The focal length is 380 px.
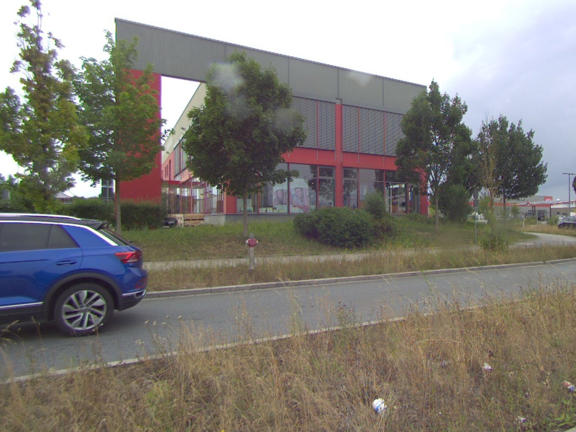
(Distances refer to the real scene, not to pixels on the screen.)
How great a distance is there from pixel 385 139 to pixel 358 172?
4.27 meters

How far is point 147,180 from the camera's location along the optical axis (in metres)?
22.7

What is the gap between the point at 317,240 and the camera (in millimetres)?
18358

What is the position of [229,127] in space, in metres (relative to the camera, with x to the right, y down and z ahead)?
(-2.30, -3.43, 15.42)

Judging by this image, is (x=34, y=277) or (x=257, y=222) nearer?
(x=34, y=277)

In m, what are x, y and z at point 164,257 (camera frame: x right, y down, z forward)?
(-1.76, 0.58, 5.63)

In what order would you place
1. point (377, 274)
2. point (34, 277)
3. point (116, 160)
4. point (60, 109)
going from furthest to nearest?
point (116, 160) > point (377, 274) > point (60, 109) > point (34, 277)

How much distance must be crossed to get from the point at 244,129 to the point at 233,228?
5166 millimetres

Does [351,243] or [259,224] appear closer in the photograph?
[351,243]

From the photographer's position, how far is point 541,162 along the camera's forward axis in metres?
25.5

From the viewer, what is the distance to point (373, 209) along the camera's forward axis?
20984 millimetres

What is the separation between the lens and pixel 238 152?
50.4ft

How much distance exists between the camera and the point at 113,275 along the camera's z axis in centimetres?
533

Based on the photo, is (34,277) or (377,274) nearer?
(34,277)

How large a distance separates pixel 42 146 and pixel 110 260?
14.8 ft

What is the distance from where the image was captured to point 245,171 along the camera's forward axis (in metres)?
16.4

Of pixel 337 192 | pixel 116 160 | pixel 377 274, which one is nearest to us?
pixel 377 274

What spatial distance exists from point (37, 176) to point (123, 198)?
14505 mm

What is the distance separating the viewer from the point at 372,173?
119ft

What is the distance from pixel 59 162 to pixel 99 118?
6957mm

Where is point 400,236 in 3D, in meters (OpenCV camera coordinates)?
(6.33, 1.09, 20.66)

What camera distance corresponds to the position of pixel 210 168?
16.6 meters

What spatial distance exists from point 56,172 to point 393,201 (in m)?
30.0
